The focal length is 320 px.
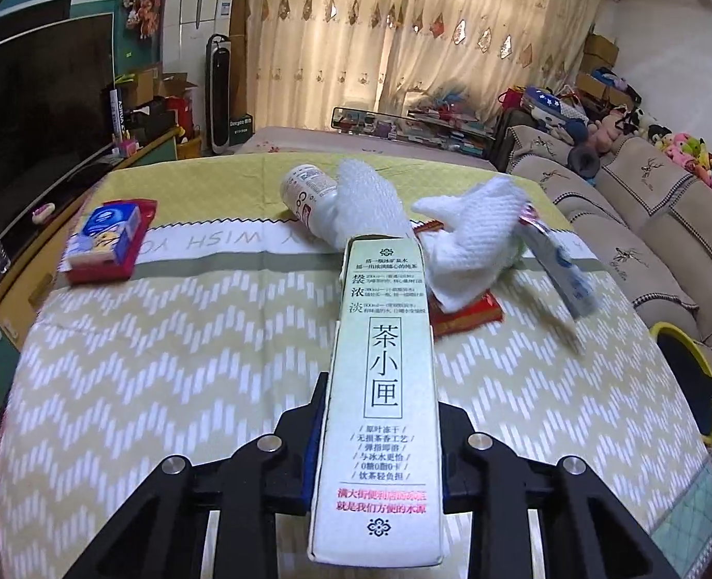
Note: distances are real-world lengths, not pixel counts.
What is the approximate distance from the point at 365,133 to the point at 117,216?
2344mm

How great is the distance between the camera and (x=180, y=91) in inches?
63.66

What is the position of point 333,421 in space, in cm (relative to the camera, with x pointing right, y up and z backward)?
(-0.6, -3.5, -7.8)

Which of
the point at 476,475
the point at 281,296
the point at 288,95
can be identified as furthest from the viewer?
the point at 288,95

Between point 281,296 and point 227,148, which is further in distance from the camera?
point 227,148

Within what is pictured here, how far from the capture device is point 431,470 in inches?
2.61

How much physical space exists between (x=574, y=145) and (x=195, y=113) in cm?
271.1

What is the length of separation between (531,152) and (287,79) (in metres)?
2.00

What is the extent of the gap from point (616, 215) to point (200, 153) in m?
2.73

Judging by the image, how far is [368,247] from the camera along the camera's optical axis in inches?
5.01

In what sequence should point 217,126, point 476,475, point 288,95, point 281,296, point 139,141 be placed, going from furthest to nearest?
1. point 288,95
2. point 217,126
3. point 139,141
4. point 281,296
5. point 476,475

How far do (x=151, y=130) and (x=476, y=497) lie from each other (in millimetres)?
2119

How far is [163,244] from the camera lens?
0.817ft

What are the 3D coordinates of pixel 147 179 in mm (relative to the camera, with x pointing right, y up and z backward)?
(-246, 133, -301)

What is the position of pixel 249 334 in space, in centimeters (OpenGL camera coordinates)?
(-6.9, -2.8, -19.6)

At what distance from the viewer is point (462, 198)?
0.23m

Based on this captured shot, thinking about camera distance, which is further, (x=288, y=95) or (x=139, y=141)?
(x=288, y=95)

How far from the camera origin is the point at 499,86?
2148 mm

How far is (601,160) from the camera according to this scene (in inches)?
64.09

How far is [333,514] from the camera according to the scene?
0.196 feet

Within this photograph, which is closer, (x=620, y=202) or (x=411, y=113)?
(x=620, y=202)

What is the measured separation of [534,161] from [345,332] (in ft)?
6.74

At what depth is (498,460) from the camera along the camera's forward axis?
0.06m
